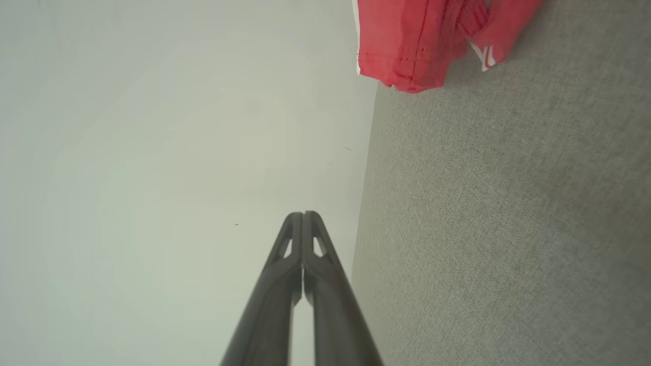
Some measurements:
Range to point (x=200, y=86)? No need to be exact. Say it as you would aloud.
Fifty-four centimetres
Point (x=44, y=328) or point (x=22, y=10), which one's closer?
Point (x=22, y=10)
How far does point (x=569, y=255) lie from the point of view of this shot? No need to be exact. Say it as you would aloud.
Thirteen centimetres
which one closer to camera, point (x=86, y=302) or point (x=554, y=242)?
Point (x=554, y=242)
